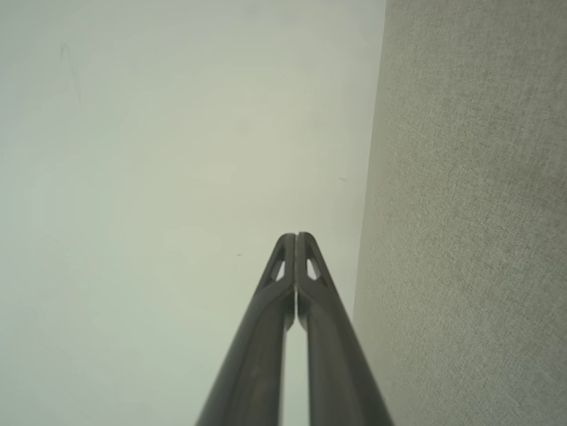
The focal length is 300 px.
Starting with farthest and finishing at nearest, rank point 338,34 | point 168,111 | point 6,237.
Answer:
point 6,237 → point 168,111 → point 338,34

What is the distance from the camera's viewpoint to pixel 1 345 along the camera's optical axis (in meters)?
0.686

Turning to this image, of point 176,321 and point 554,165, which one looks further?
point 176,321

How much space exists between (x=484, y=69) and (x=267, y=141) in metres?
0.438

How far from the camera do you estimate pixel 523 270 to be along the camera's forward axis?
0.517 feet

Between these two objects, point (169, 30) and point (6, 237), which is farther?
point (6, 237)

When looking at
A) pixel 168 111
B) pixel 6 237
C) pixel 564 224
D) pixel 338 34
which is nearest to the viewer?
pixel 564 224

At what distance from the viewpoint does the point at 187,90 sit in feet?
1.810

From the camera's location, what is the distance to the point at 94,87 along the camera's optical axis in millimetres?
550

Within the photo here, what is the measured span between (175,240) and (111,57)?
0.362 meters

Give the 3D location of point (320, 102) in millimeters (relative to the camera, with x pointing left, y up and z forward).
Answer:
(-67, 202, 545)

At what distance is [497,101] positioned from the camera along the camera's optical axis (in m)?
0.172

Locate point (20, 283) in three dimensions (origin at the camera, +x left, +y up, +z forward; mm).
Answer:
(600, -161, 706)

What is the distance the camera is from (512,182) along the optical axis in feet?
0.536

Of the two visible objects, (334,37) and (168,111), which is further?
(168,111)

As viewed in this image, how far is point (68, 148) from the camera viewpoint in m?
0.600

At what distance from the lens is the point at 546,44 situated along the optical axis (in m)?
0.137

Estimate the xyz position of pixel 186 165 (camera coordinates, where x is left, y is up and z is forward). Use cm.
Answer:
(19.6, 9.5, 62.0)

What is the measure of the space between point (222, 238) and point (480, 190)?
0.555 meters

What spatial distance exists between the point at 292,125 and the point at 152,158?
28.8cm

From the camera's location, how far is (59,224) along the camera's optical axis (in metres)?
0.666

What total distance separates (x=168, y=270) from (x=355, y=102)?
1.713ft

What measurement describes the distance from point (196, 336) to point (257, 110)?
53.3 cm
